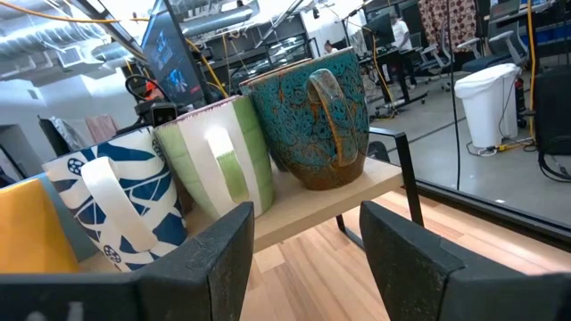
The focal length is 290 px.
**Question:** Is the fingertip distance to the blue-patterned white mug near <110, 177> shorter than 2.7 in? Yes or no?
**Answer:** No.

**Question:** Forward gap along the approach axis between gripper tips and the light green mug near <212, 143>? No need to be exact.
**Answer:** About 10 cm.

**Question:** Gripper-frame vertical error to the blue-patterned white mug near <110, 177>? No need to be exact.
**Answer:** Down by 2 cm.

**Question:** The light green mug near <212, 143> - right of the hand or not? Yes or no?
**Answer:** No.

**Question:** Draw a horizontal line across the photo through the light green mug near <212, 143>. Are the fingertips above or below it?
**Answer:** Below.

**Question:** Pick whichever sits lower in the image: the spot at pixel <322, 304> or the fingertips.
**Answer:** The spot at pixel <322, 304>.

